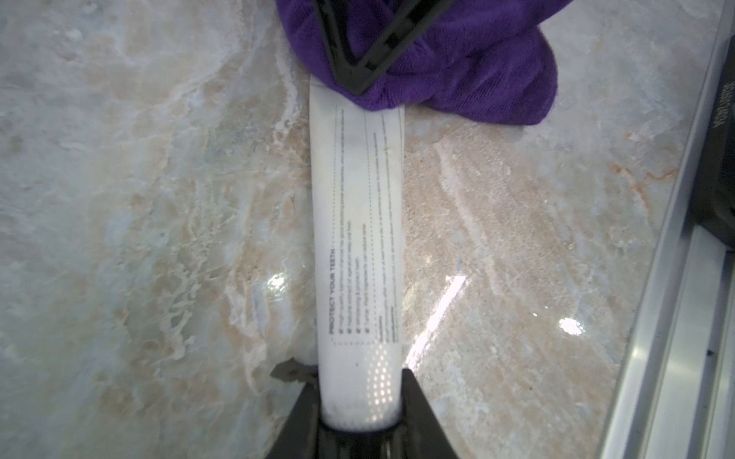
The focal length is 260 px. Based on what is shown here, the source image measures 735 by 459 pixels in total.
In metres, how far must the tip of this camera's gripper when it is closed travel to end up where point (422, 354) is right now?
0.028

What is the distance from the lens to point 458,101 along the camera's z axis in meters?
0.135

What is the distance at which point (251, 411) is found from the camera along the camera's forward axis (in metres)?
0.093

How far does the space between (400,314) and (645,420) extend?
0.435 feet

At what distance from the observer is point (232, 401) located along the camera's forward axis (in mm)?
93

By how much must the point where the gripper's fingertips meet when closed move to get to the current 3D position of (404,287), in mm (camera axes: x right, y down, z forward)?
(18, -26, 19)

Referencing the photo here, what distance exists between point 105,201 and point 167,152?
29 millimetres

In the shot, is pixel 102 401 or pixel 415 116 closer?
pixel 102 401

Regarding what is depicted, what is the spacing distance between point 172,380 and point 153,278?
3.6cm

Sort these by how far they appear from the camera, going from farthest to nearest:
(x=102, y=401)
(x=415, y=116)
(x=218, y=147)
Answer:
(x=415, y=116)
(x=218, y=147)
(x=102, y=401)

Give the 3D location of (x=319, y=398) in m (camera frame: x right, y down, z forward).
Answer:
(-0.014, 0.048, 0.079)

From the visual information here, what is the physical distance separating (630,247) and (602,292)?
0.114ft

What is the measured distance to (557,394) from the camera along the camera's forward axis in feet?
0.378

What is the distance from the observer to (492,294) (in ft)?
0.398

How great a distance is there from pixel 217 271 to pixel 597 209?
19.8 centimetres

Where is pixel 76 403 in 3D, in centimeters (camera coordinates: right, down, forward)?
(-9.6, 5.4, 8.6)

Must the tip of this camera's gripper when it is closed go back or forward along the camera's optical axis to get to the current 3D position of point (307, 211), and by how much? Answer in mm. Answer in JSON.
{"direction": "forward", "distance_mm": 19}

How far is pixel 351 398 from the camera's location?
77 millimetres

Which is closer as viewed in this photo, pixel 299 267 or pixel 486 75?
pixel 299 267

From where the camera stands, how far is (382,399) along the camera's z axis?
77mm

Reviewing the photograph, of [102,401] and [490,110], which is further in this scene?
[490,110]

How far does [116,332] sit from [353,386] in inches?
3.44

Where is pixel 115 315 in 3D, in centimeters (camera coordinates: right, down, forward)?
(-9.1, 2.9, 9.3)

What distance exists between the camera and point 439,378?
0.107m

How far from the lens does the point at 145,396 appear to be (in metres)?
0.089

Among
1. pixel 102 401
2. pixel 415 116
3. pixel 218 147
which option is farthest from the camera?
pixel 415 116

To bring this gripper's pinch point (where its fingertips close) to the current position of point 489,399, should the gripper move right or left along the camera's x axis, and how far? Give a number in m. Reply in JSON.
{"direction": "right", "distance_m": 0.053}
